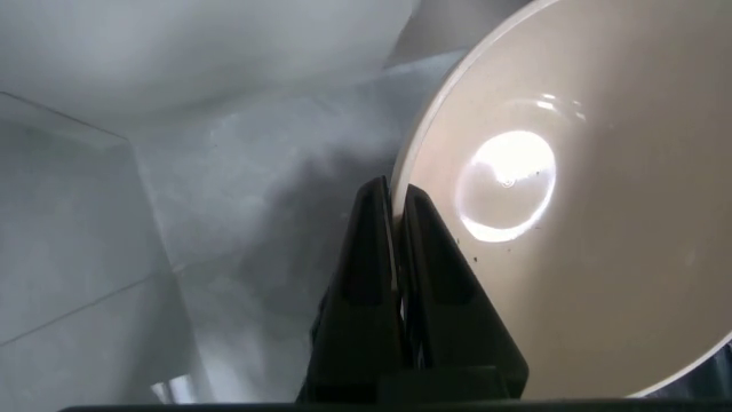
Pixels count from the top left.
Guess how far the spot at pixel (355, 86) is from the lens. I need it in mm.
Maybe 730 mm.
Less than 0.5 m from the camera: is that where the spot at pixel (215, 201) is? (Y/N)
N
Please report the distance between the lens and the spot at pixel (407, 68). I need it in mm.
Depth: 749 mm.
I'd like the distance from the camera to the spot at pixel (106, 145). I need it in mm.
I'd say 552 mm.
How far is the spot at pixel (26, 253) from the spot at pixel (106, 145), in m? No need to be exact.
Roughly 0.24 m.
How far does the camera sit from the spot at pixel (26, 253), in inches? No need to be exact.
That's 14 in.
